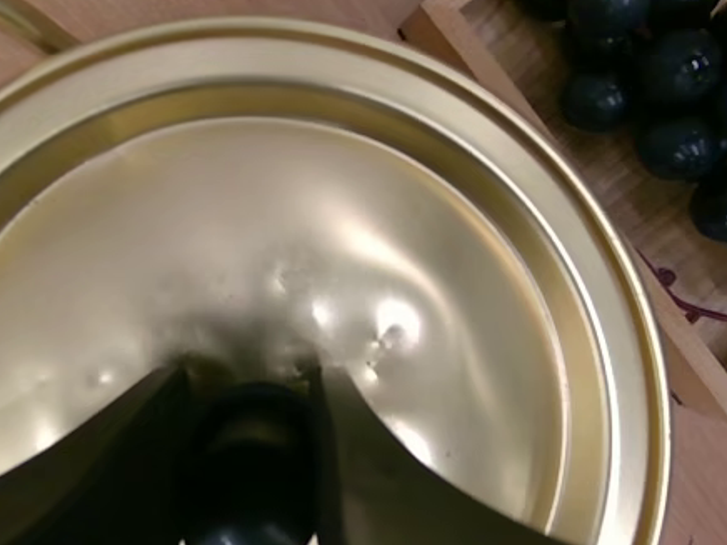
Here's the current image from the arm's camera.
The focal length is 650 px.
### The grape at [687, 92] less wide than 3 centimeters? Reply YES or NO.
YES.

